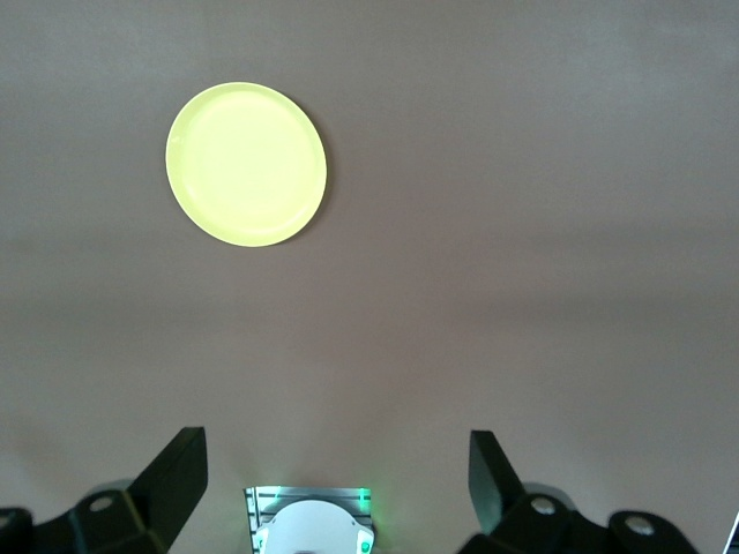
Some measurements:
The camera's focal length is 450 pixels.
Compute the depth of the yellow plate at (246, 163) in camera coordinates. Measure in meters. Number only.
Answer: 0.527
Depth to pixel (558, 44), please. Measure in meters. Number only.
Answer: 0.480
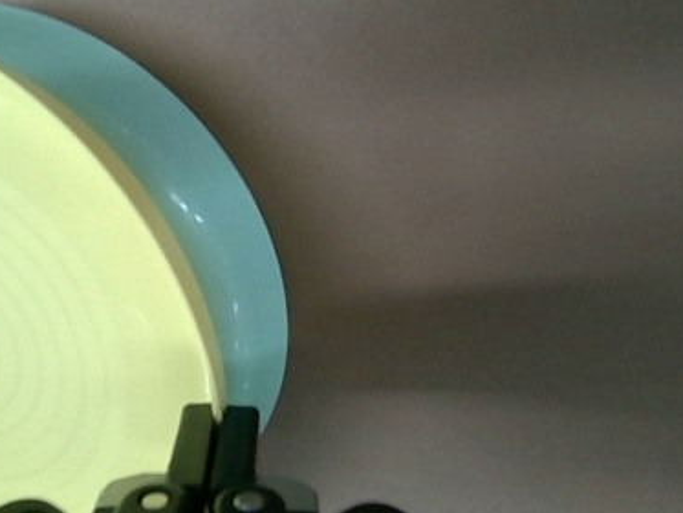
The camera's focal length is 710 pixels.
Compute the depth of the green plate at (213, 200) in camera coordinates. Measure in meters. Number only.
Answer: 0.188
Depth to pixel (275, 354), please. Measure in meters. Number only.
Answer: 0.205
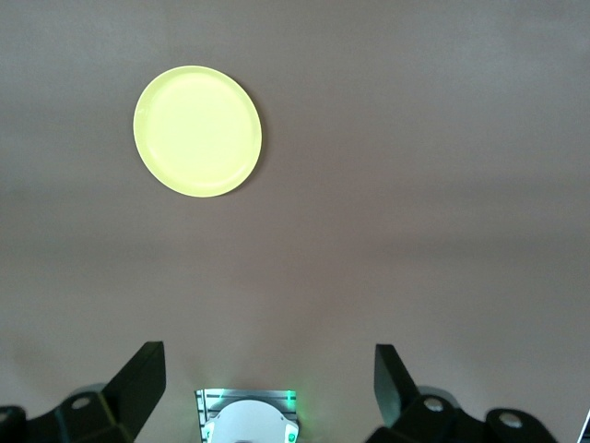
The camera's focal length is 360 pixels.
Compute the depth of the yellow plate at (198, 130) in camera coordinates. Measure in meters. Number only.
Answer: 0.527
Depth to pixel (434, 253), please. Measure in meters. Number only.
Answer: 0.587
